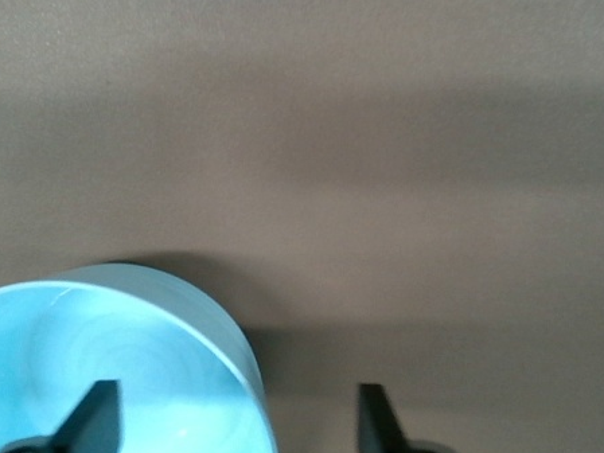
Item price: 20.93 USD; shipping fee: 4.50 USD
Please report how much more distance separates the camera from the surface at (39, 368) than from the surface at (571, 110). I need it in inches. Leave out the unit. 1.0
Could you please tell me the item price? 20.93 USD
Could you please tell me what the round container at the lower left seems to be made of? It seems to be made of smooth plastic.
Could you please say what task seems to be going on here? The gripper seems to be positioned at a light blue container, perhaps to pick it up or to place something in it.
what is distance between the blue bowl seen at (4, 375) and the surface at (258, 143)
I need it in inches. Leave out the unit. 4.8
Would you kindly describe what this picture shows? A light blue round container sits at the lower left on a plain brownish-grey surface with soft shadows, and two dark gripper fingers are visible along the bottom edge.
